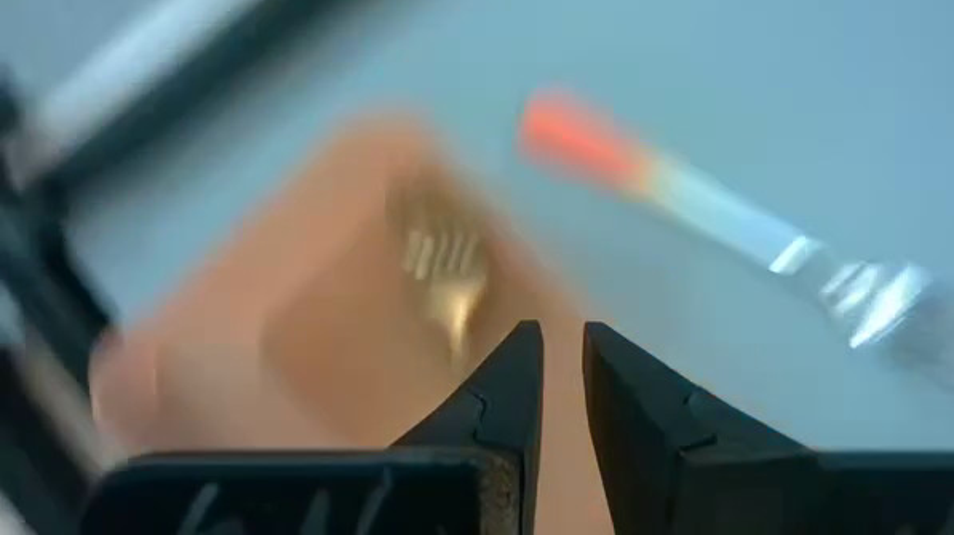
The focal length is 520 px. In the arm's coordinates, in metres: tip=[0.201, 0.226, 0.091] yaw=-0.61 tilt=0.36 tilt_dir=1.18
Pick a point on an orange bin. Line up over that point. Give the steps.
Orange bin: at (194, 358)
Where the gripper would land: (562, 301)
Gap right in the picture: about -0.136 m
Gap up in the picture: about -0.020 m
Picture right, in the arm's axes = (cos(yaw), sin(yaw)) = (cos(-0.61), sin(-0.61)) = (0.820, -0.573)
Picture up, in the arm's axes = (-sin(yaw), cos(yaw)) = (0.573, 0.820)
Move = gap right * picture right + gap up * picture up = -0.136 * (0.820, -0.573) + (-0.020) * (0.573, 0.820) = (-0.123, 0.062) m
New position = tip + move = (0.201, 0.226) + (-0.123, 0.062) = (0.078, 0.288) m
Distance to move = sqrt((-0.123)^2 + 0.062^2) = 0.138 m
Lined up before the move (within 0.02 m)? 0.138 >= 0.02, so no
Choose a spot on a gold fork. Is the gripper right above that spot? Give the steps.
Gold fork: at (445, 272)
Where the gripper would land: (562, 301)
Gap right in the picture: about -0.046 m
Gap up in the picture: about 0.012 m
Picture right, in the arm's axes = (cos(yaw), sin(yaw)) = (cos(-0.61), sin(-0.61)) = (0.820, -0.573)
Picture up, in the arm's axes = (-sin(yaw), cos(yaw)) = (0.573, 0.820)
Move = gap right * picture right + gap up * picture up = -0.046 * (0.820, -0.573) + 0.012 * (0.573, 0.820) = (-0.031, 0.036) m
New position = tip + move = (0.201, 0.226) + (-0.031, 0.036) = (0.170, 0.262) m
Distance to move = sqrt((-0.031)^2 + 0.036^2) = 0.048 m
Lined up (within 0.02 m)? 0.048 >= 0.02, so no
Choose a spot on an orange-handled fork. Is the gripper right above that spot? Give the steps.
Orange-handled fork: at (702, 200)
Where the gripper would land: (562, 301)
Gap right in the picture: about 0.052 m
Gap up in the picture: about 0.039 m
Picture right, in the arm's axes = (cos(yaw), sin(yaw)) = (cos(-0.61), sin(-0.61)) = (0.820, -0.573)
Picture up, in the arm's axes = (-sin(yaw), cos(yaw)) = (0.573, 0.820)
Move = gap right * picture right + gap up * picture up = 0.052 * (0.820, -0.573) + 0.039 * (0.573, 0.820) = (0.065, 0.002) m
New position = tip + move = (0.201, 0.226) + (0.065, 0.002) = (0.266, 0.228) m
Distance to move = sqrt(0.065^2 + 0.002^2) = 0.065 m
Lined up (within 0.02 m)? 0.065 >= 0.02, so no
